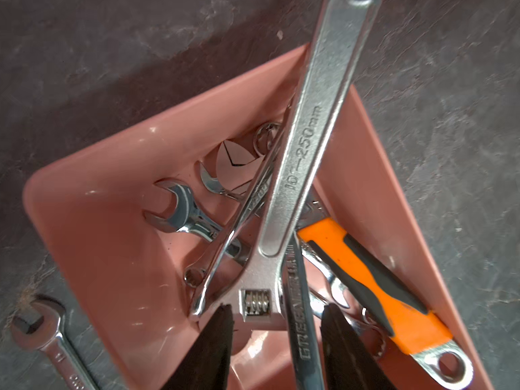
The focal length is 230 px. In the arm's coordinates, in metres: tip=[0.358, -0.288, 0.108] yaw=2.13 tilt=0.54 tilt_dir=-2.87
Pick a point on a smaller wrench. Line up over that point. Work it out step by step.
Smaller wrench: at (41, 337)
Going straight down, the gripper lands at: (263, 273)
Offset right in the image ≈ -0.152 m
Offset up in the image ≈ -0.045 m
Image right, in the arm's axes = (cos(yaw), sin(yaw)) = (cos(2.13), sin(2.13)) = (-0.531, 0.848)
Image up, in the arm's axes = (-sin(yaw), cos(yaw)) = (-0.848, -0.531)
Move = offset right · image right + offset up · image up = -0.152 · (-0.531, 0.848) + (-0.045) · (-0.848, -0.531) = (0.119, -0.105) m
Goal = tip + move = (0.358, -0.288) + (0.119, -0.105) = (0.477, -0.393) m
Length of the move = √(0.119² + (-0.105)²) = 0.159 m
Already lined up (within 0.02 m)? 0.159 ≥ 0.02, so no
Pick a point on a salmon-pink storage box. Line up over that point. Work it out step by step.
Salmon-pink storage box: at (121, 263)
Going straight down, the gripper lands at: (263, 273)
Offset right in the image ≈ -0.080 m
Offset up in the image ≈ 0.011 m
Image right, in the arm's axes = (cos(yaw), sin(yaw)) = (cos(2.13), sin(2.13)) = (-0.531, 0.848)
Image up, in the arm's axes = (-sin(yaw), cos(yaw)) = (-0.848, -0.531)
Move = offset right · image right + offset up · image up = -0.080 · (-0.531, 0.848) + 0.011 · (-0.848, -0.531) = (0.033, -0.074) m
Goal = tip + move = (0.358, -0.288) + (0.033, -0.074) = (0.391, -0.362) m
Length of the move = √(0.033² + (-0.074)²) = 0.081 m
Already lined up (within 0.02 m)? 0.081 ≥ 0.02, so no
